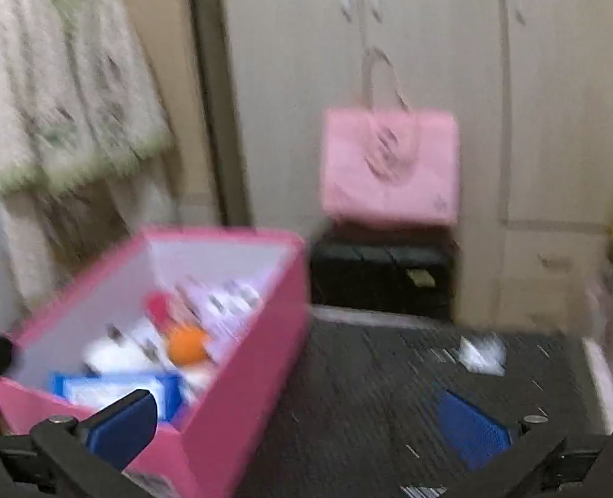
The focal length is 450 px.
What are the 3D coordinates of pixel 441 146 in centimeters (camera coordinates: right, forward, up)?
(30.8, 98.9, 23.9)

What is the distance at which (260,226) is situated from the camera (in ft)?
4.244

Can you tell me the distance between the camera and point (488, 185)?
1.106 meters

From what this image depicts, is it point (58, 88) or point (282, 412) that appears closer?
point (282, 412)

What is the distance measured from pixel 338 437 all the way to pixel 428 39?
957mm

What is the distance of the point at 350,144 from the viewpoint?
1.051 m

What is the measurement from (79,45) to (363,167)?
31.79 inches

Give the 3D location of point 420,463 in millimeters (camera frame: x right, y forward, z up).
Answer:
(94, 328, -172)

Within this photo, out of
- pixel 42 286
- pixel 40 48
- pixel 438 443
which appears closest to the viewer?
pixel 438 443

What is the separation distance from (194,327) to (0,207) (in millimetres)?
838

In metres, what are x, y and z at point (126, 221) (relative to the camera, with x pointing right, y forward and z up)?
(-0.572, 1.358, 0.095)

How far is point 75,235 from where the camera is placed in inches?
61.08

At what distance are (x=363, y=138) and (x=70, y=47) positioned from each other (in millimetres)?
790

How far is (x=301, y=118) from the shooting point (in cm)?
113.8

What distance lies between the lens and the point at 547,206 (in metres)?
1.091

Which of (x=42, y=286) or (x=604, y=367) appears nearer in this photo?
(x=604, y=367)

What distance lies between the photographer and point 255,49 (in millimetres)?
1087

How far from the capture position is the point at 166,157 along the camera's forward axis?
1386 mm

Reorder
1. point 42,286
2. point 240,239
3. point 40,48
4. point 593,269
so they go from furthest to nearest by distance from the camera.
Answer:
1. point 593,269
2. point 42,286
3. point 40,48
4. point 240,239

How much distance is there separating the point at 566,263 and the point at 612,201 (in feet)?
0.752

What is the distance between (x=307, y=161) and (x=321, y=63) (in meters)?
0.263

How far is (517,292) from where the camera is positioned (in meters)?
1.213

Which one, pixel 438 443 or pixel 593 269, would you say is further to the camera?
pixel 593 269
